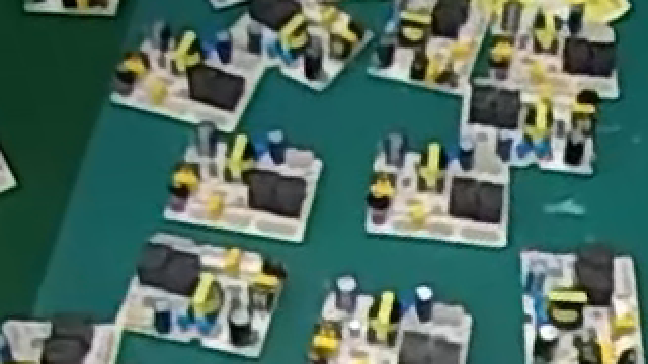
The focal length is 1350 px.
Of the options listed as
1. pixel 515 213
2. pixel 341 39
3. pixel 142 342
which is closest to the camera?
pixel 142 342

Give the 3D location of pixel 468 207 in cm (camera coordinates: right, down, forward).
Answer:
(8.6, 1.5, 80.3)

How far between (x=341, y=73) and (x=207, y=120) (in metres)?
0.094

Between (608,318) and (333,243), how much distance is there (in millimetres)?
160

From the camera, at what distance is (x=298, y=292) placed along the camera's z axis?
2.479 feet

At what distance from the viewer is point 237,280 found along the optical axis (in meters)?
0.751

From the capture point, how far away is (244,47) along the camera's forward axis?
35.09 inches

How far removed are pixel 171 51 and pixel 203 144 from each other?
0.086 meters

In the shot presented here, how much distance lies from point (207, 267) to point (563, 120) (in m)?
0.243

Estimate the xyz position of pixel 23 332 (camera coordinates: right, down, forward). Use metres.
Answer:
(-0.162, 0.081, 0.737)

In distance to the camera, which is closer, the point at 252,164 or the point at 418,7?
the point at 252,164

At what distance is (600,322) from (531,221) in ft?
0.279

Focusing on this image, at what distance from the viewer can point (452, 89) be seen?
2.880ft

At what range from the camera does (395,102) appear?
864 millimetres

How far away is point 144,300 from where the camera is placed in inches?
29.35

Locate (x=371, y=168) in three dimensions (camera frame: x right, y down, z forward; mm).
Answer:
(29, -8, 815)

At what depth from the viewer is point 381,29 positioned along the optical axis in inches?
35.36

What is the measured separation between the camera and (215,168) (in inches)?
32.14

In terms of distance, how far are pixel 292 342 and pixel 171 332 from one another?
0.067 m

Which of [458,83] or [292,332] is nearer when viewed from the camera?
[292,332]

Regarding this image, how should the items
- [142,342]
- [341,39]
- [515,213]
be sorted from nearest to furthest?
[142,342] < [515,213] < [341,39]

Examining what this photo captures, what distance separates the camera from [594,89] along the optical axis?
0.860 m
